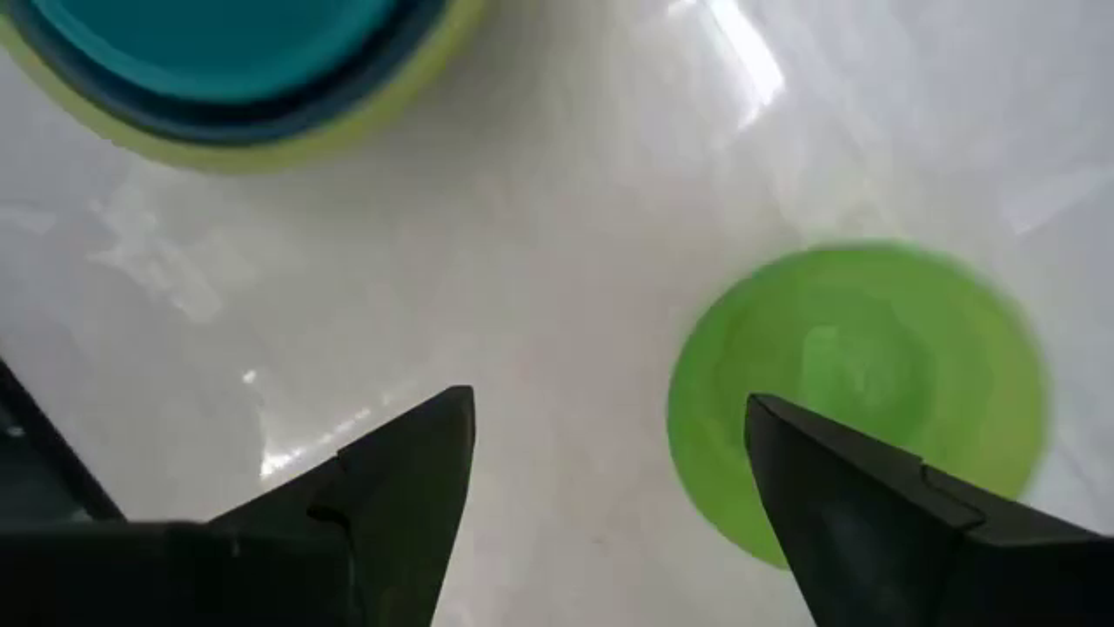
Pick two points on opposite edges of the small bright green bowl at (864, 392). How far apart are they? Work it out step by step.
Actual size ≈ 13.0 cm
Edge pixels: (671, 449), (1031, 336)
Size in the image = √((1031 - 671)² + (449 - 336)²) = 377 px
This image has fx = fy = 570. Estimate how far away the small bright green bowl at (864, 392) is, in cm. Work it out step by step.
Distance from the camera = focal length × actual size / size in the image = 570 × 13.0 / 377 = 19.7 cm
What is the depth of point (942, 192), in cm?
19.0
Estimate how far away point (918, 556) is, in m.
0.062
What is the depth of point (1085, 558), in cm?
4.5
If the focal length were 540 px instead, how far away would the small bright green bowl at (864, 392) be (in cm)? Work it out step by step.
Distance from the camera = focal length × actual size / size in the image = 540 × 13.0 / 377 = 18.6 cm
